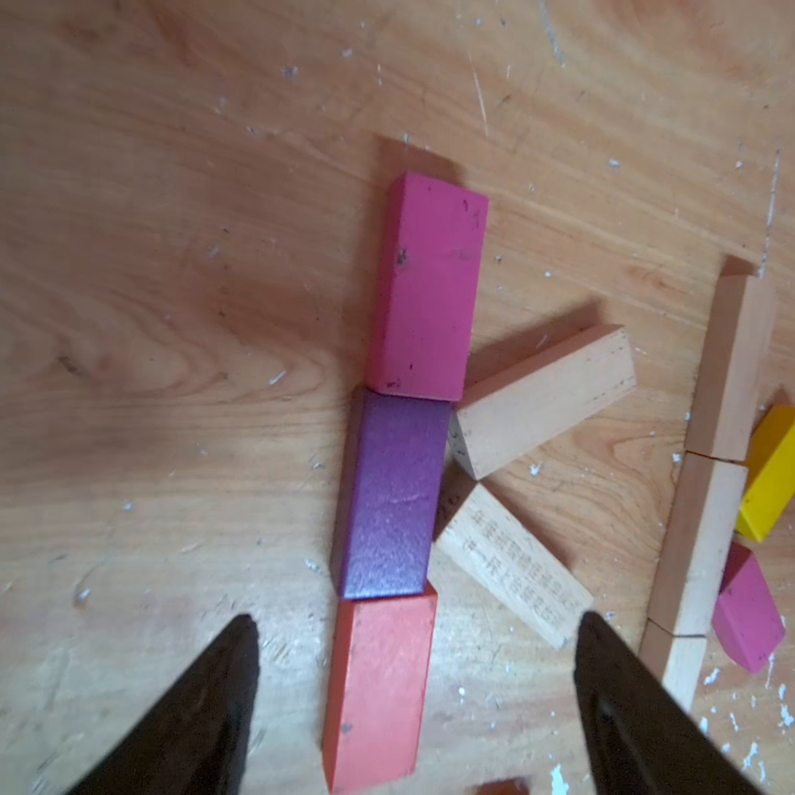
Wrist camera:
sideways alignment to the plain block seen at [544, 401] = Right by 4.5 centimeters.
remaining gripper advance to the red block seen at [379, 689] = 2.4 centimeters.
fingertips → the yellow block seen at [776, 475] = 21.1 centimeters.
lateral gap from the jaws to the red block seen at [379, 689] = Left by 1.2 centimeters.
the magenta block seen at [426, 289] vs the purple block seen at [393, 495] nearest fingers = The purple block.
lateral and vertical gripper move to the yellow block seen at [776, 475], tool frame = Right by 17.4 centimeters; down by 4.6 centimeters.
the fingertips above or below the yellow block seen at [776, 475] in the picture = Below.
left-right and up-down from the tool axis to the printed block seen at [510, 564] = Right by 3.3 centimeters; down by 3.5 centimeters.
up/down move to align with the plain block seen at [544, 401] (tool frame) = Up by 1.3 centimeters.
